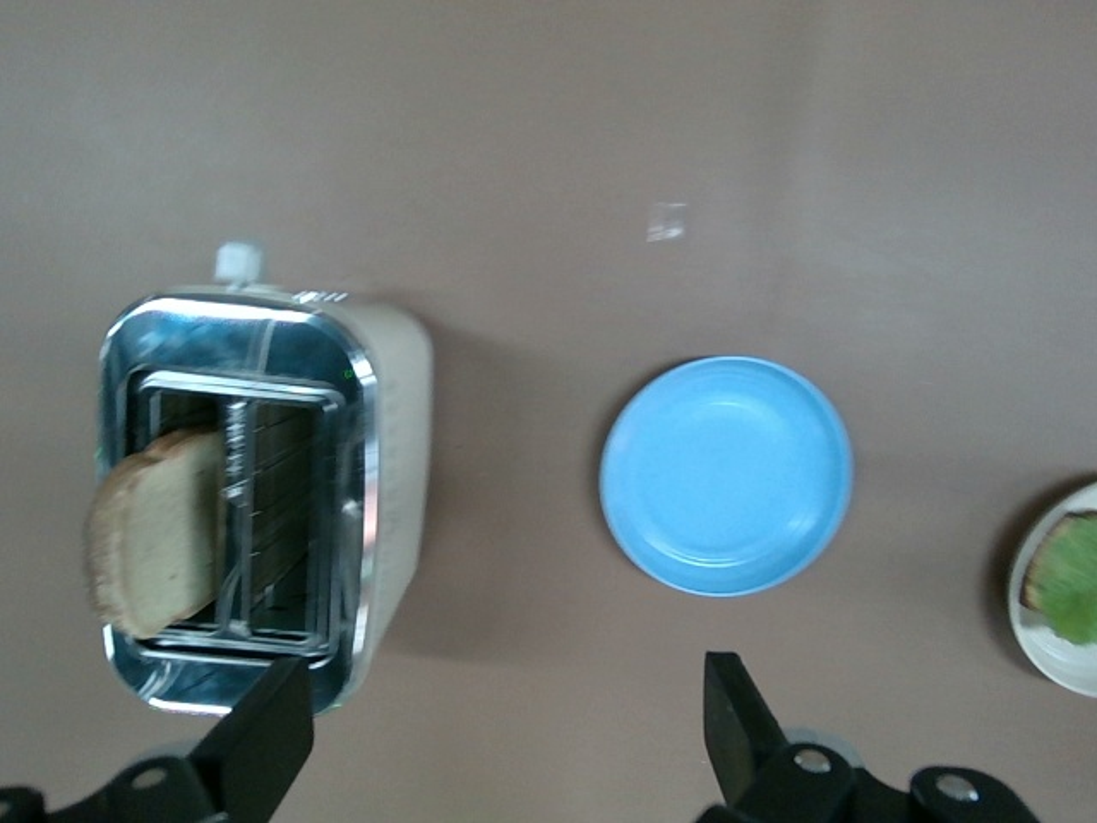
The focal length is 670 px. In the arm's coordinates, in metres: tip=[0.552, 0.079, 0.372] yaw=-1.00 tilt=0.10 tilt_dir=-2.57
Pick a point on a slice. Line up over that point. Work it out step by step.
Slice: at (155, 532)
Going straight down, the gripper lands at: (541, 406)
Gap right in the image ≈ -0.196 m
Gap up in the image ≈ -0.026 m
Image right, in the arm's axes = (cos(yaw), sin(yaw)) = (cos(-1.00), sin(-1.00)) = (0.540, -0.841)
Image up, in the arm's axes = (-sin(yaw), cos(yaw)) = (0.841, 0.540)
Move = gap right × image right + gap up × image up = -0.196 × (0.540, -0.841) + (-0.026) × (0.841, 0.540) = (-0.128, 0.151) m
Target = tip + move = (0.552, 0.079) + (-0.128, 0.151) = (0.424, 0.230) m
Length of the move = √((-0.128)² + 0.151²) = 0.198 m
Already lined up (within 0.02 m)? 0.198 ≥ 0.02, so no
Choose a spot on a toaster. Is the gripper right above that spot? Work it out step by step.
Toaster: at (311, 378)
Going straight down, the gripper lands at: (541, 406)
Gap right in the image ≈ -0.118 m
Gap up in the image ≈ 0.049 m
Image right, in the arm's axes = (cos(yaw), sin(yaw)) = (cos(-1.00), sin(-1.00)) = (0.540, -0.841)
Image up, in the arm's axes = (-sin(yaw), cos(yaw)) = (0.841, 0.540)
Move = gap right × image right + gap up × image up = -0.118 × (0.540, -0.841) + 0.049 × (0.841, 0.540) = (-0.023, 0.126) m
Target = tip + move = (0.552, 0.079) + (-0.023, 0.126) = (0.529, 0.205) m
Length of the move = √((-0.023)² + 0.126²) = 0.128 m
Lined up (within 0.02 m)? 0.128 ≥ 0.02, so no
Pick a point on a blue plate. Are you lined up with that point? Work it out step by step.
Blue plate: at (725, 462)
Going straight down, the gripper lands at: (541, 406)
Gap right in the image ≈ 0.150 m
Gap up in the image ≈ -0.048 m
Image right, in the arm's axes = (cos(yaw), sin(yaw)) = (cos(-1.00), sin(-1.00)) = (0.540, -0.841)
Image up, in the arm's axes = (-sin(yaw), cos(yaw)) = (0.841, 0.540)
Move = gap right × image right + gap up × image up = 0.150 × (0.540, -0.841) + (-0.048) × (0.841, 0.540) = (0.041, -0.152) m
Target = tip + move = (0.552, 0.079) + (0.041, -0.152) = (0.593, -0.073) m
Length of the move = √(0.041² + (-0.152)²) = 0.157 m
Lined up (within 0.02 m)? 0.157 ≥ 0.02, so no
